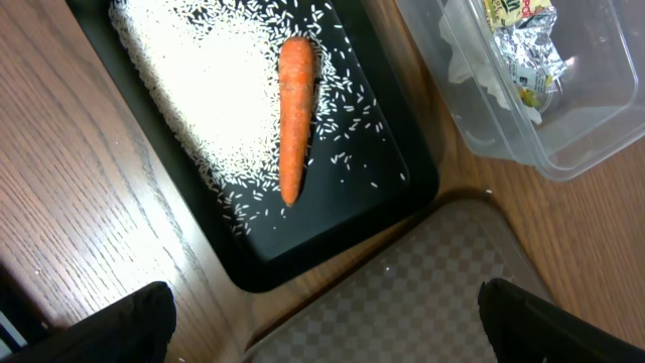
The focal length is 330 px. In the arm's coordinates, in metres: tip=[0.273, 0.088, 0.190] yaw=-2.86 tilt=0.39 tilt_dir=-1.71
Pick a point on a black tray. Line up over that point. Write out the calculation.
Black tray: at (341, 211)
Where the gripper would land: (287, 199)
Offset right in the picture ≈ 0.049 m
Offset up in the picture ≈ -0.012 m
Picture right, in the arm's axes = (cos(yaw), sin(yaw)) = (cos(-2.86), sin(-2.86)) = (-0.961, -0.278)
Picture up, in the arm's axes = (-sin(yaw), cos(yaw)) = (0.278, -0.961)
Move = offset right × picture right + offset up × picture up = 0.049 × (-0.961, -0.278) + (-0.012) × (0.278, -0.961) = (-0.050, -0.002) m
Goal = tip + move = (0.273, 0.088) + (-0.050, -0.002) = (0.223, 0.086) m
Length of the move = √((-0.050)² + (-0.002)²) = 0.050 m
Lined up to begin with (within 0.02 m)? 0.050 ≥ 0.02, so no
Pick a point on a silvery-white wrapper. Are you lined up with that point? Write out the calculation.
Silvery-white wrapper: at (525, 35)
Where the gripper would land: (287, 199)
Offset right in the picture ≈ 0.193 m
Offset up in the picture ≈ 0.138 m
Picture right, in the arm's axes = (cos(yaw), sin(yaw)) = (cos(-2.86), sin(-2.86)) = (-0.961, -0.278)
Picture up, in the arm's axes = (-sin(yaw), cos(yaw)) = (0.278, -0.961)
Move = offset right × picture right + offset up × picture up = 0.193 × (-0.961, -0.278) + 0.138 × (0.278, -0.961) = (-0.147, -0.186) m
Goal = tip + move = (0.273, 0.088) + (-0.147, -0.186) = (0.126, -0.098) m
Length of the move = √((-0.147)² + (-0.186)²) = 0.237 m
Lined up (within 0.02 m)? 0.237 ≥ 0.02, so no
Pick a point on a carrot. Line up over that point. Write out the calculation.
Carrot: at (296, 55)
Where the gripper would land: (287, 199)
Offset right in the picture ≈ 0.007 m
Offset up in the picture ≈ 0.113 m
Picture right, in the arm's axes = (cos(yaw), sin(yaw)) = (cos(-2.86), sin(-2.86)) = (-0.961, -0.278)
Picture up, in the arm's axes = (-sin(yaw), cos(yaw)) = (0.278, -0.961)
Move = offset right × picture right + offset up × picture up = 0.007 × (-0.961, -0.278) + 0.113 × (0.278, -0.961) = (0.025, -0.111) m
Goal = tip + move = (0.273, 0.088) + (0.025, -0.111) = (0.298, -0.023) m
Length of the move = √(0.025² + (-0.111)²) = 0.114 m
Lined up to begin with (within 0.02 m)? 0.114 ≥ 0.02, so no
